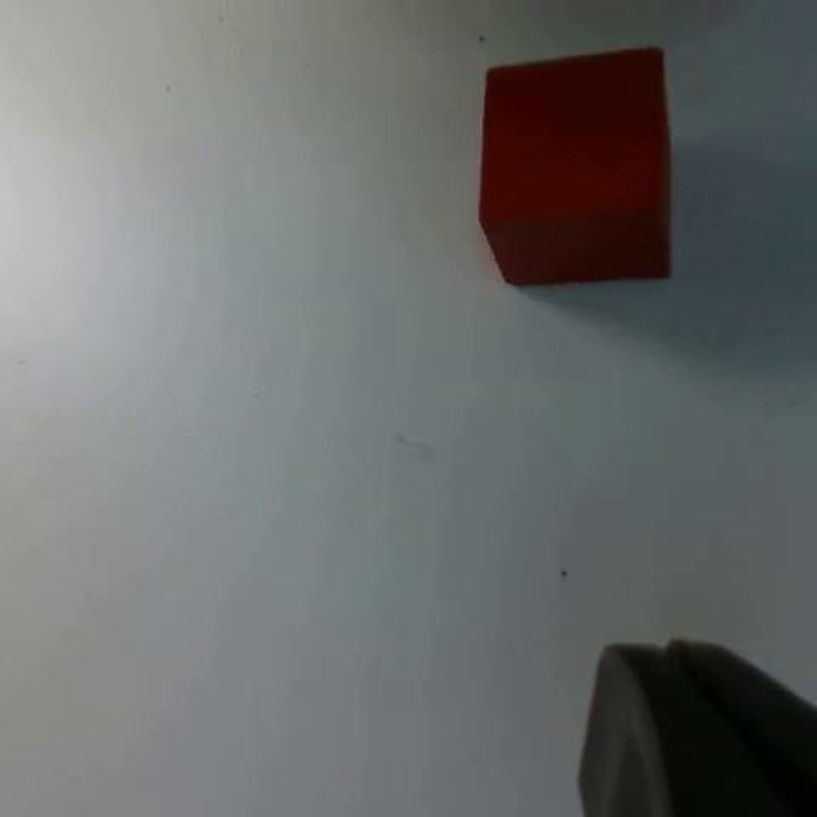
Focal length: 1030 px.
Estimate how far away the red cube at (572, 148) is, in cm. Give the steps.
True size ~ 6.6 cm
Endpoints: (568, 58), (580, 280)
Size in the image = sqrt((580 - 568)**2 + (280 - 58)**2) = 222 px
Distance = focal length * true size / size in the image = 1030 * 6.6 / 222 = 30.6 cm
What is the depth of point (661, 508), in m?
0.30
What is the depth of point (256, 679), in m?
0.33
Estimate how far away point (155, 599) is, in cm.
35.3
